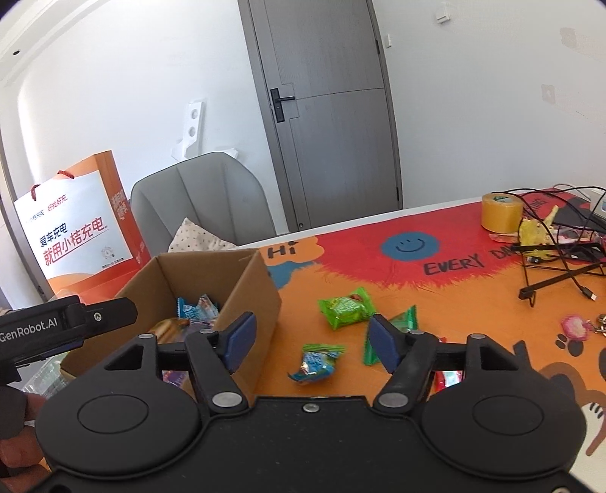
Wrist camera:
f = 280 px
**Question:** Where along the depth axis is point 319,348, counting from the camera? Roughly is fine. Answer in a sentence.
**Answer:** The camera is separated from point 319,348 by 11 in.

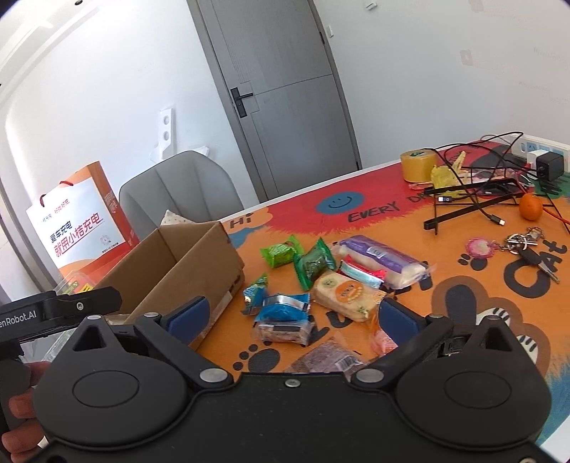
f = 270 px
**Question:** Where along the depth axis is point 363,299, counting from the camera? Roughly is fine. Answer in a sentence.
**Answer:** The camera is separated from point 363,299 by 10 in.

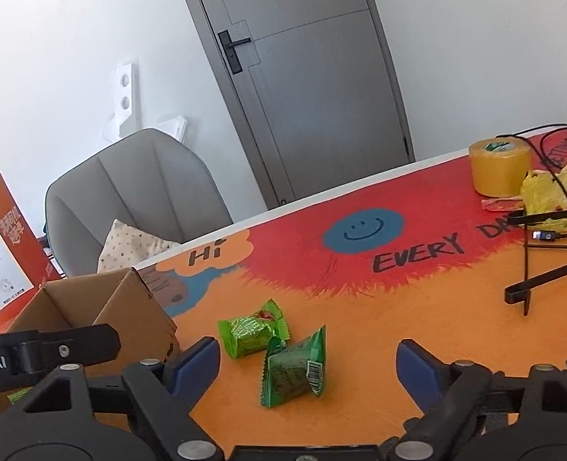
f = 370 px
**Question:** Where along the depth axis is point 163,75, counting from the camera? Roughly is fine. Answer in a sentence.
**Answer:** The camera is separated from point 163,75 by 67 in.

